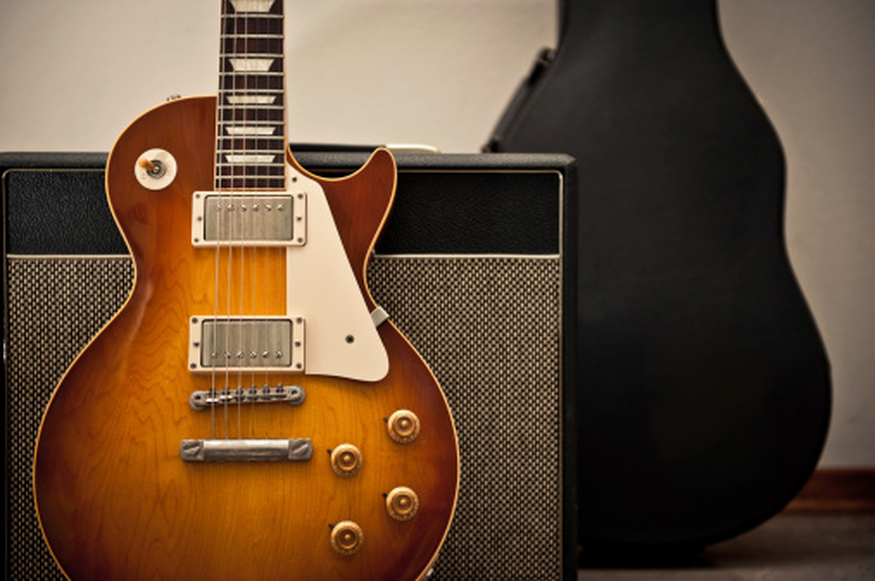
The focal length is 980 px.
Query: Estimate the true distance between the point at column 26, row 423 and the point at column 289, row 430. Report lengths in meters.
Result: 0.244 metres.
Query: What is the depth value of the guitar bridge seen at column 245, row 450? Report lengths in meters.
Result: 0.761 metres.
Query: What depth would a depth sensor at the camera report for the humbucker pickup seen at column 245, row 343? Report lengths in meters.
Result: 0.775 metres.
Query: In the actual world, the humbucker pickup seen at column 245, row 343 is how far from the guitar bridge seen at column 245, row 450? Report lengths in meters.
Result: 0.084 metres.
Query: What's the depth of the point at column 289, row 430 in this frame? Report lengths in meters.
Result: 0.772 metres.
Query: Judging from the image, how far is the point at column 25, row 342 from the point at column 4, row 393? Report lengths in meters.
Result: 0.047 metres.
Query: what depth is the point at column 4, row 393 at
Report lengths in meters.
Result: 0.836 metres.
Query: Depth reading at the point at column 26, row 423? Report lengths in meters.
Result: 0.838 metres.
